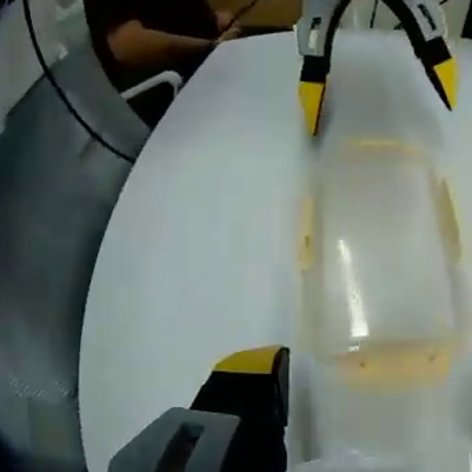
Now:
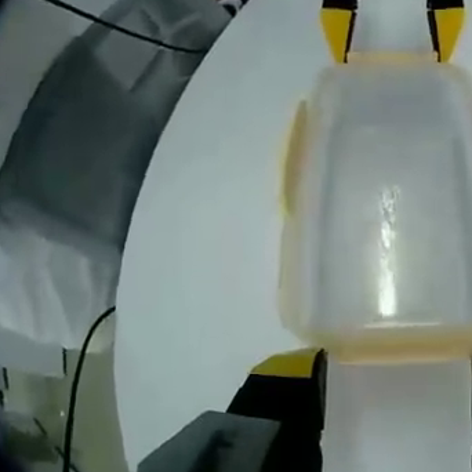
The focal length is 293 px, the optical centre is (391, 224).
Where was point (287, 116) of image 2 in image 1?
hidden
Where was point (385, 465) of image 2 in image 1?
out of view
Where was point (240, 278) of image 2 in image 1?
out of view
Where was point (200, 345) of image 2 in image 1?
out of view
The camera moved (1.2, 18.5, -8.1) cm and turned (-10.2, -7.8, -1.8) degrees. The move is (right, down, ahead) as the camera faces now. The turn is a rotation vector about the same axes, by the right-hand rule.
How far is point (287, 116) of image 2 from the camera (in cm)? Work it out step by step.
Same point in image 1: hidden, so can't triangulate
Estimated depth ≈ 24.9 cm
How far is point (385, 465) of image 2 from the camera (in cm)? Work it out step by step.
Same point in image 1: out of view, so can't triangulate
Estimated depth ≈ 14.3 cm
